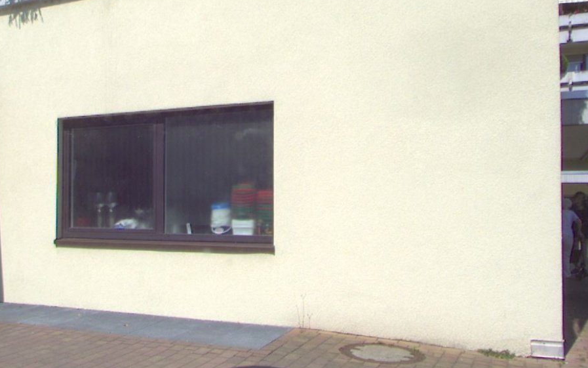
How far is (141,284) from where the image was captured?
7.41 metres

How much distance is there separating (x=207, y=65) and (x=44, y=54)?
7.99 feet

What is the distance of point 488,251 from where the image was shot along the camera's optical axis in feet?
20.6

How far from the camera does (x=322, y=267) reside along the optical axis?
6727 millimetres

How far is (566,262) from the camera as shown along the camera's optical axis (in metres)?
6.00

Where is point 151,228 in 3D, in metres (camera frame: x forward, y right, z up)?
(7.81, -1.76, -0.53)

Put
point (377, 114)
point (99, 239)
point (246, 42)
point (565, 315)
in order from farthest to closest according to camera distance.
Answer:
point (99, 239) > point (246, 42) > point (377, 114) > point (565, 315)

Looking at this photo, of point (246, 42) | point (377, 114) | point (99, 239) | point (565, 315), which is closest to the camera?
point (565, 315)

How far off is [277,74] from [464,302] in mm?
2862

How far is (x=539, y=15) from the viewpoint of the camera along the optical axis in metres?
6.20

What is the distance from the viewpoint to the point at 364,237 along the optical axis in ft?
21.7

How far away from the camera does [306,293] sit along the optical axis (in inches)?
267

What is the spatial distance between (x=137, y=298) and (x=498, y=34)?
4640mm

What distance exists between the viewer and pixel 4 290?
26.5ft

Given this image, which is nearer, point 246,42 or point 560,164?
point 560,164

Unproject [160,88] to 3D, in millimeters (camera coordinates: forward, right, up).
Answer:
(7398, -1552, 1075)

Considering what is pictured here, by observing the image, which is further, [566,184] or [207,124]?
[207,124]

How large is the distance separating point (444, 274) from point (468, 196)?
29.0 inches

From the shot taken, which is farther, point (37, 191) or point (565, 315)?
point (37, 191)

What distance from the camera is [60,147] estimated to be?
7.91m

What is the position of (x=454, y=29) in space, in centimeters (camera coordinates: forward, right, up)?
(642, 148, 140)

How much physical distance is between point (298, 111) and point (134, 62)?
7.07ft

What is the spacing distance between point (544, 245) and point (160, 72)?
4313 mm
